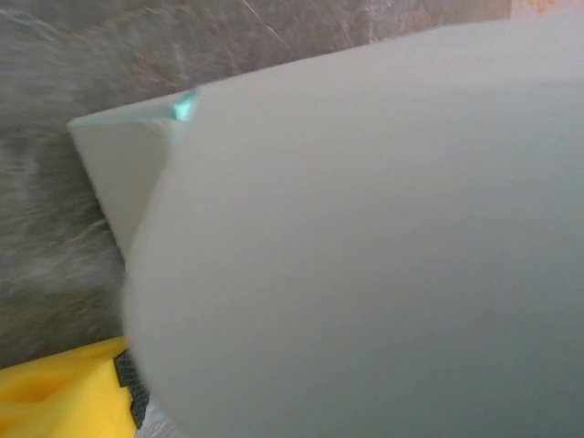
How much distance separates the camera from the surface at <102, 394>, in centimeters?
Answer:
7 cm
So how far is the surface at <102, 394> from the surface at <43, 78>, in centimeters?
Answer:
7 cm
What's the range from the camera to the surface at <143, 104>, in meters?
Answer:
0.08 m
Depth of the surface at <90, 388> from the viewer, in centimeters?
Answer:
7 cm
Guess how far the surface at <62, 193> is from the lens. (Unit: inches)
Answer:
3 in
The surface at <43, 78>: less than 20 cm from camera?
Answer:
yes
